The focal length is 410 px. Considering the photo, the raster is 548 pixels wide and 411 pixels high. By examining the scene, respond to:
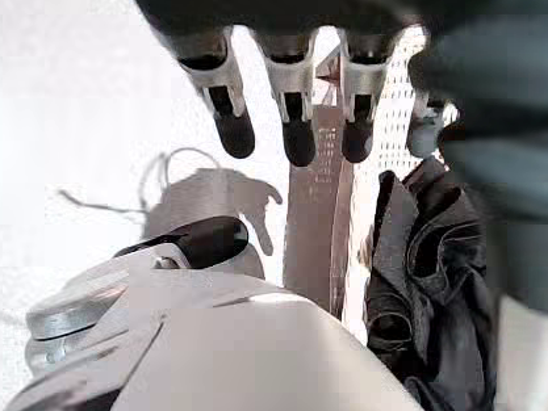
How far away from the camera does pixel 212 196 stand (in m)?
0.651

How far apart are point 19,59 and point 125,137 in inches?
6.18

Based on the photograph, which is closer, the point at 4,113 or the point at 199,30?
the point at 199,30

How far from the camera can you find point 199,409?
73 millimetres

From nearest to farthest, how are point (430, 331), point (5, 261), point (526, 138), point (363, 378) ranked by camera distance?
1. point (526, 138)
2. point (363, 378)
3. point (430, 331)
4. point (5, 261)

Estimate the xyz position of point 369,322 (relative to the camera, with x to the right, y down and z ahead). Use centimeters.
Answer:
(7.2, 8.8, 29.5)

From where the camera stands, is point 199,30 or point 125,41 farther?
point 125,41

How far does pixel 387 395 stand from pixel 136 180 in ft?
1.962

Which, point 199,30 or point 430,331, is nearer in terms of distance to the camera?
point 199,30

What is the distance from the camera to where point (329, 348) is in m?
0.087

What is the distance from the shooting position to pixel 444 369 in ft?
0.861

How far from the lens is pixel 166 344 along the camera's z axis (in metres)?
0.095

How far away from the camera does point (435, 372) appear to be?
27.2 cm

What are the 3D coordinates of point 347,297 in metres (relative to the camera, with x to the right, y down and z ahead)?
(0.058, 0.072, 0.313)

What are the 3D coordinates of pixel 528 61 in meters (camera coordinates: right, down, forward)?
(0.030, -0.017, 0.050)

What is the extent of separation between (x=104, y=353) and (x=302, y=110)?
107 millimetres

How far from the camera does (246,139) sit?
0.558ft

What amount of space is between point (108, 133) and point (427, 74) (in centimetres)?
61.7

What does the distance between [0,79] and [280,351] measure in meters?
0.658

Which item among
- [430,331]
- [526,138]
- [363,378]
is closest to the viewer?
[526,138]

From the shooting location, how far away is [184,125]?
0.638 metres

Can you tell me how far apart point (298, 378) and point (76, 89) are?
24.85 inches

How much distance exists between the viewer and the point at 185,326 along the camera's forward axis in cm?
10.3
